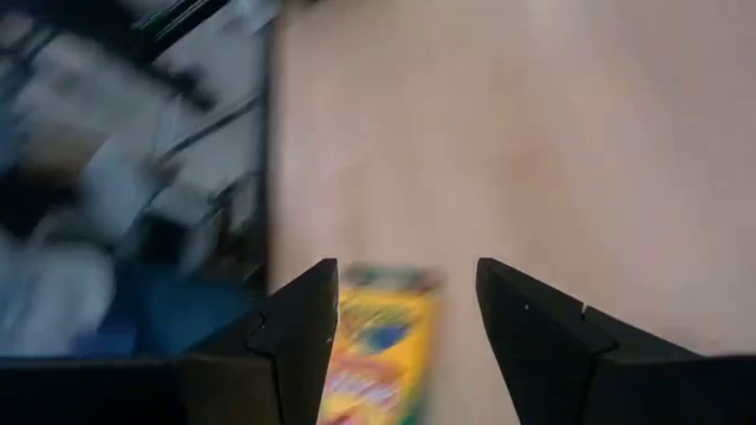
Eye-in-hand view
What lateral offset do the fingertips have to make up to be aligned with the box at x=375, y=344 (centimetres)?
left: 1.2cm
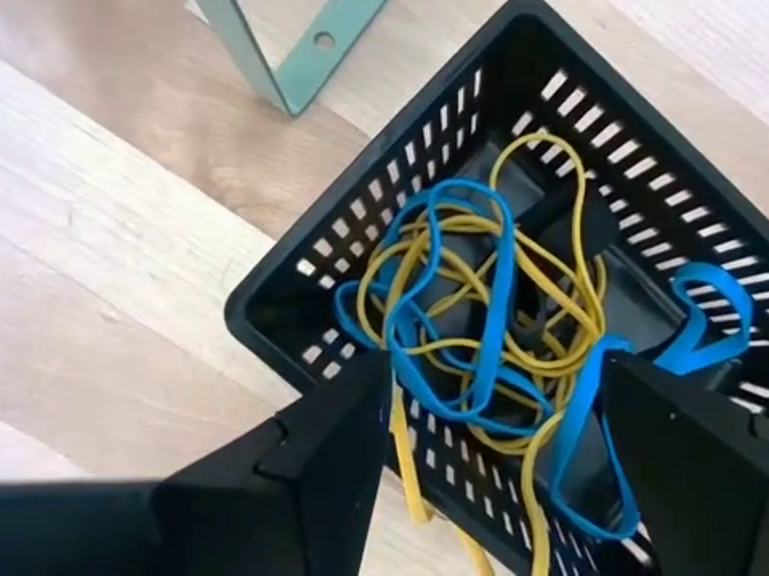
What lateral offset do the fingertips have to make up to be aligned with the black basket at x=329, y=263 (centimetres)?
left: 4.6cm
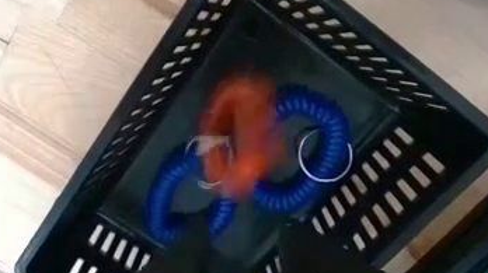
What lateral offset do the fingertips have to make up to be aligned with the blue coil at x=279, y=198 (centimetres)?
right: 2.3cm
